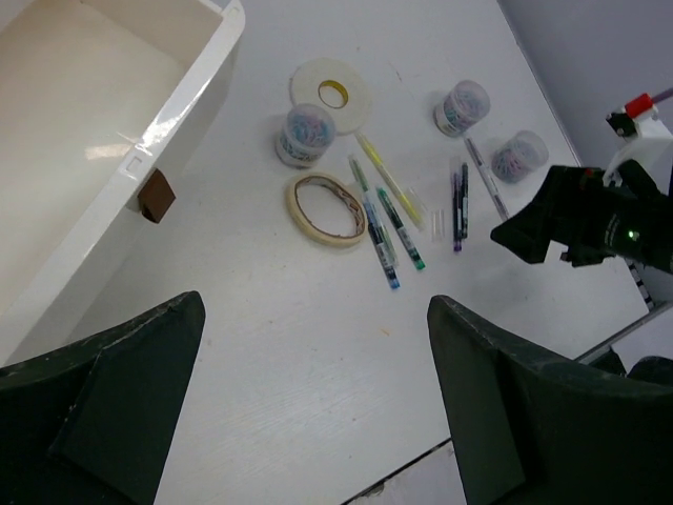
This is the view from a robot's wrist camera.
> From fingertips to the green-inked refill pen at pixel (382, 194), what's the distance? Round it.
40 cm.
